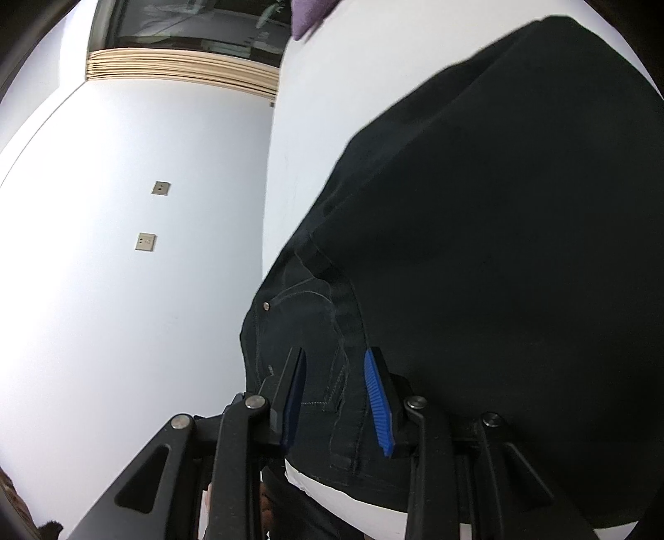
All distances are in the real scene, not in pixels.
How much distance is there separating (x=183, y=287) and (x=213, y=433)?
4.006ft

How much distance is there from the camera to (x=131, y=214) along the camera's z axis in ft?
3.29

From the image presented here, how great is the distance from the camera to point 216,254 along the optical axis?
1.21 m

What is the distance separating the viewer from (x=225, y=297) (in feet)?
3.89

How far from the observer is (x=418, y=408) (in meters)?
0.08

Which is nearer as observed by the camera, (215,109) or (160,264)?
(160,264)

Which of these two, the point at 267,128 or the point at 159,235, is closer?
the point at 159,235

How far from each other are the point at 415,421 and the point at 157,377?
1.23 meters

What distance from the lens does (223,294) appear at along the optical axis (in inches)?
46.55

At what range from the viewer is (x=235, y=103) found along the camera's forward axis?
1.61 m

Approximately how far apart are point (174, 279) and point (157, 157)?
82.6 cm

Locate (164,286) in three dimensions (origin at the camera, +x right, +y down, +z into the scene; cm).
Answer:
(-79.8, -0.8, 103.1)

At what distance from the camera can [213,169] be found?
1339 millimetres

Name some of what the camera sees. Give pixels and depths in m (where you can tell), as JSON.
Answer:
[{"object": "pants", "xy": [498, 208]}, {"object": "white wall", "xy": [125, 208], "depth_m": 0.987}]

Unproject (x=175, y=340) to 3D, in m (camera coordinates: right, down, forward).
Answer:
(-0.719, 0.238, 1.002)

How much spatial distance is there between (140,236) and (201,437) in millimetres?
1364

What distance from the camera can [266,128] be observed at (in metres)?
1.68

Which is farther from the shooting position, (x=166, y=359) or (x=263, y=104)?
(x=263, y=104)
